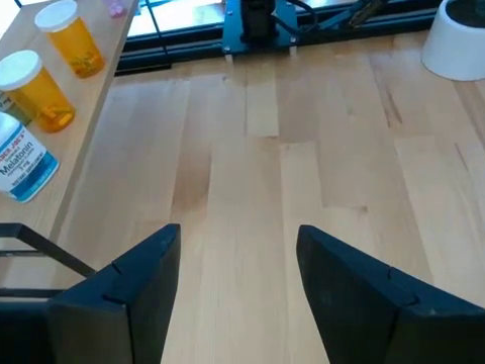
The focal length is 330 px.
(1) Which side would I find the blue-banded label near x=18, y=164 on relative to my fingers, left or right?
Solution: Left.
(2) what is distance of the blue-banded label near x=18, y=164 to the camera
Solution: Around 25.5 centimeters.
